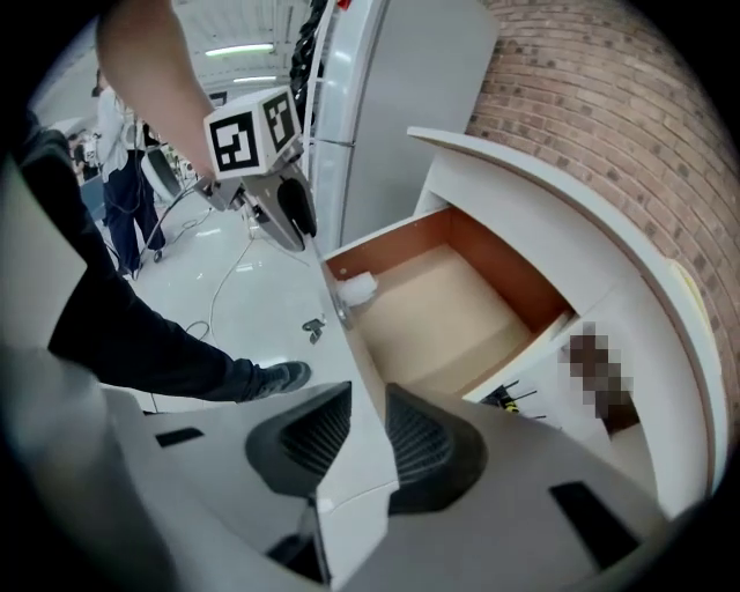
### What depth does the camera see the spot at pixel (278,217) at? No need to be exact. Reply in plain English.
Somewhere near 183 mm.

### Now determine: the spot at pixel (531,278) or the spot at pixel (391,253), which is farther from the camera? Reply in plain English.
The spot at pixel (391,253) is farther.

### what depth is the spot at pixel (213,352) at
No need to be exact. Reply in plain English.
Approximately 339 mm.

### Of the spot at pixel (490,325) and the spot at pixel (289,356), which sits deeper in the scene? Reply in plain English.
It's the spot at pixel (289,356).

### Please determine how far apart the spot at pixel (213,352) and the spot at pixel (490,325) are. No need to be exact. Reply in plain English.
628 mm or so.

